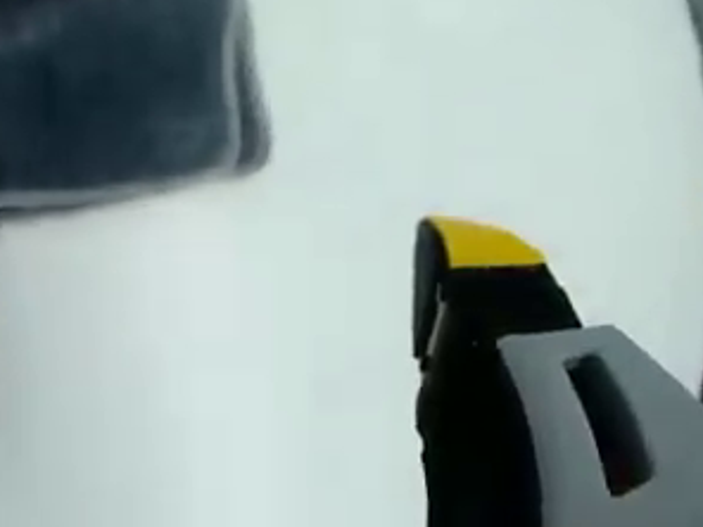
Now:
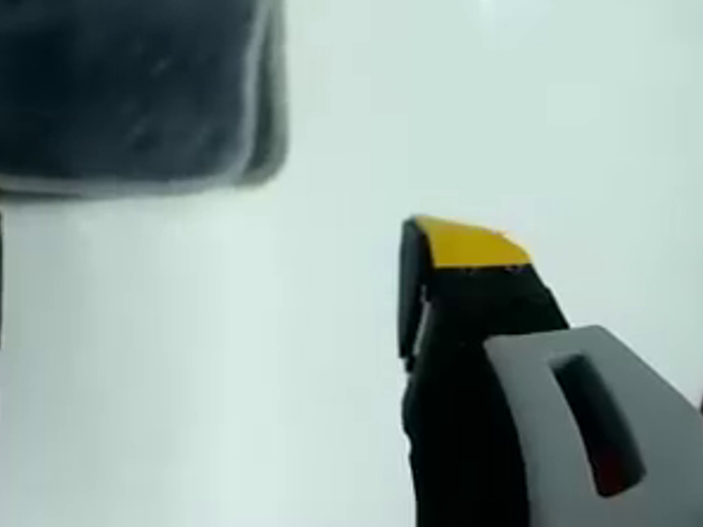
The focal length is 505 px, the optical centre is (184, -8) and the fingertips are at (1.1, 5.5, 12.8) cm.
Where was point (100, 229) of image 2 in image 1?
[88, 231]
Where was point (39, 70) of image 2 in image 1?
[30, 89]
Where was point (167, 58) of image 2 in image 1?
[153, 69]
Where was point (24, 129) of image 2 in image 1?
[18, 147]
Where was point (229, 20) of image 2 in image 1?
[207, 31]
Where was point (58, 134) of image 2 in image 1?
[51, 147]
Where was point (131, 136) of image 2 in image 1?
[121, 143]
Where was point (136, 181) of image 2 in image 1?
[127, 184]
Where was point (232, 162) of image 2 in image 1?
[219, 160]
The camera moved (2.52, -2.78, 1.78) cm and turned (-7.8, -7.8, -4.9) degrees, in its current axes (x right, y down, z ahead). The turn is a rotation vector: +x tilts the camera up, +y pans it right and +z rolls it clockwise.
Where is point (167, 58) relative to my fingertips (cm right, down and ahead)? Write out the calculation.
Same point in image 1: (153, 69)
Lens distortion: small
With the camera's turn undone = (153, 69) rotated by (7.8, 7.8, 4.9) degrees = (218, 0)
Shift in y = 0 - 58 = -58 px
Pixels from centre = 0 - (-8) = 8 px
Depth = (focal length * move down - pixels from centre * move ahead) / shift = (505 * (-2.78) - 8 * 1.78) / (-58) = (-1403.9 - 14.24) / (-58) = -1418.14 / (-58) = 24.5 cm
Right of the camera = (x - centre x) * depth / focal length = (167 - 184) * 24.5 / 505 = -0.8 cm
Down from the camera = (y - centre y) * depth / focal length = (58 - (-8)) * 24.5 / 505 = 3.2 cm
Offset = (right, down, depth) - fingertips = (-0.8, 3.2, 24.5) - (1.1, 5.5, 12.8) = (-1.9, -2.3, 11.7) cm
If I closed now, would that point be between the fingertips? no
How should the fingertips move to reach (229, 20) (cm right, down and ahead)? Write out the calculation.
Same point in image 1: (207, 31)
Lens distortion: small
With the camera's turn undone = (207, 31) rotated by (7.8, 7.8, 4.9) degrees = (276, -33)
Shift in y = -33 - 20 = -53 px
Pixels from centre = -33 - (-8) = -25 px
Depth = (focal length * move down - pixels from centre * move ahead) / shift = (505 * (-2.78) - (-25) * 1.78) / (-53) = (-1403.9 - (-44.5)) / (-53) = -1359.4 / (-53) = 25.6 cm
Right of the camera = (x - centre x) * depth / focal length = (229 - 184) * 25.6 / 505 = 2.3 cm
Down from the camera = (y - centre y) * depth / focal length = (20 - (-8)) * 25.6 / 505 = 1.4 cm
Offset = (right, down, depth) - fingertips = (2.3, 1.4, 25.6) - (1.1, 5.5, 12.8) = (1.2, -4.1, 12.8) cm
If I closed now, would that point be between the fingertips? no
